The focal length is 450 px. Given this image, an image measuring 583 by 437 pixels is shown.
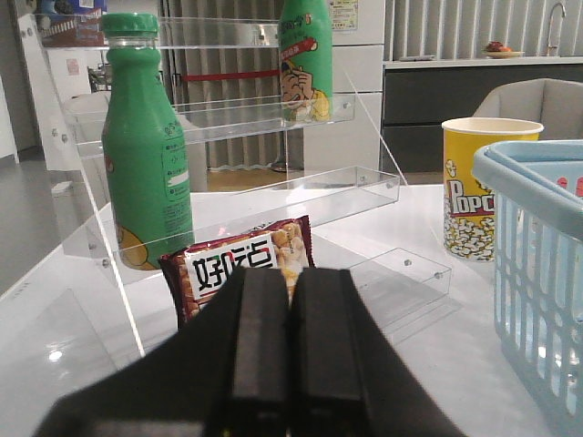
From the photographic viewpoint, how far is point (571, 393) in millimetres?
307

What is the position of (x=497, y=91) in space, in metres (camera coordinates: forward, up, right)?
(1.657, 0.393, 0.757)

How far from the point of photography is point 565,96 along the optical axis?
4.954ft

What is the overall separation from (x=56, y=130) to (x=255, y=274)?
39.4 centimetres

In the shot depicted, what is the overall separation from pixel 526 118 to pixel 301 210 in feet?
4.835

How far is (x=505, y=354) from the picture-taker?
41.4cm

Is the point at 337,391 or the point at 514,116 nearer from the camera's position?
the point at 337,391

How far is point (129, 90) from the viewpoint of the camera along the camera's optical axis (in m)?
0.348

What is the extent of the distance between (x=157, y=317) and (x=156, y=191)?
0.640ft

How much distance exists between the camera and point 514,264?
371 mm

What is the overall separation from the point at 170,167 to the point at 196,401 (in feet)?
1.043

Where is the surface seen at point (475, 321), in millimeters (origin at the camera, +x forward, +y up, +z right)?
(472, -130, 193)

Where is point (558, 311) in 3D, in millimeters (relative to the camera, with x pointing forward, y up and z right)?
(312, -79, 185)

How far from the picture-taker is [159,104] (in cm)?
35.9

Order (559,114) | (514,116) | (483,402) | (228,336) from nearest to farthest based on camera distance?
(228,336)
(483,402)
(559,114)
(514,116)

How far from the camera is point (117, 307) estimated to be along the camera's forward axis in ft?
1.709

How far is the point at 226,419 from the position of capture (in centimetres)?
7.0

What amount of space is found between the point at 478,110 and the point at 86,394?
1.796 meters

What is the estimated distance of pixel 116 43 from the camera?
13.29 inches

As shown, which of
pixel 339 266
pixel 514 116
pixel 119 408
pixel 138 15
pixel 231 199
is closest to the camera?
pixel 119 408

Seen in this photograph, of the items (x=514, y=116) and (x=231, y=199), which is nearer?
(x=231, y=199)

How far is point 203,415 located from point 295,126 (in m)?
0.488

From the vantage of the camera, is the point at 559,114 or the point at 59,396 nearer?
the point at 59,396
